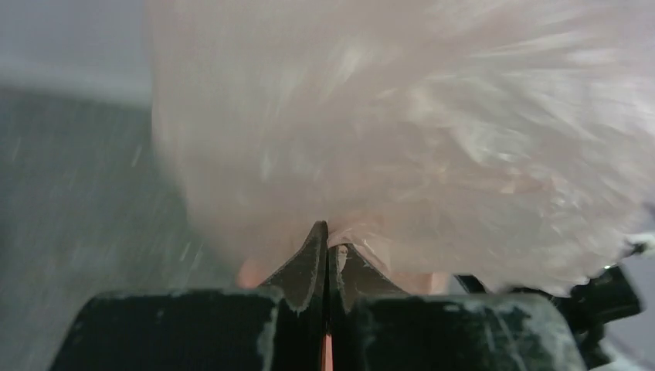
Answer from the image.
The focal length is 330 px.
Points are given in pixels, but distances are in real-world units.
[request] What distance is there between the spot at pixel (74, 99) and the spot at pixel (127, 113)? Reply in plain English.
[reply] That's roughly 86 millimeters.
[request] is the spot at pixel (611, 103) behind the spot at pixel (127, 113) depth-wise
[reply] No
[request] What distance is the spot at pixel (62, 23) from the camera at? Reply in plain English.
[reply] 536 millimeters.
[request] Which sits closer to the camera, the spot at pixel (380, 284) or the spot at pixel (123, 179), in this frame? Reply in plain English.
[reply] That's the spot at pixel (380, 284).
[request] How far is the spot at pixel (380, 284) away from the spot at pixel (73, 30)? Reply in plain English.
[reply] Around 707 millimeters.
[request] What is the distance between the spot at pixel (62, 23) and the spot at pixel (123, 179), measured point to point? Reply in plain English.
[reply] My estimate is 266 millimeters.
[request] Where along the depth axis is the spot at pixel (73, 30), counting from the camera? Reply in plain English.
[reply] Estimated at 551 millimeters.
